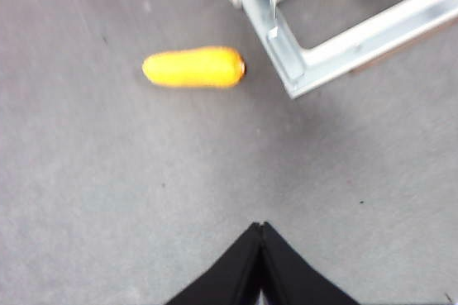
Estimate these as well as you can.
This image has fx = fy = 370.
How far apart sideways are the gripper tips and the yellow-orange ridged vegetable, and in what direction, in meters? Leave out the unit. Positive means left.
0.081
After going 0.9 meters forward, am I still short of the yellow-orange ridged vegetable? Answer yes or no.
No.
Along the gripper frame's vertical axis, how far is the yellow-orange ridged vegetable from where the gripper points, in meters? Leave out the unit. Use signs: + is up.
0.015
